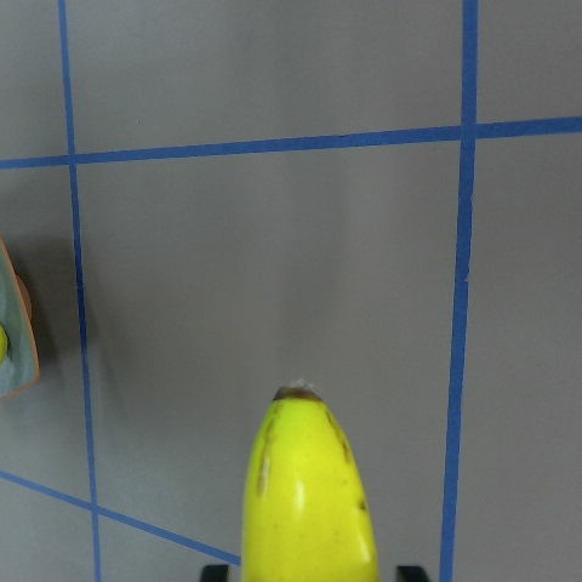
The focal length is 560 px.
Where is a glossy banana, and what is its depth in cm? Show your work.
Location: (307, 532)
Edges: (246, 482), (360, 482)
Size in the image = 360 - 246 = 114 px
True size ≈ 3.3 cm
Depth = focal length × true size / size in the image = 560 × 3.3 / 114 = 16.2 cm
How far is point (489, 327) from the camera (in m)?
0.403
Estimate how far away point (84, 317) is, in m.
0.617
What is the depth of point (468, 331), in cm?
41.1
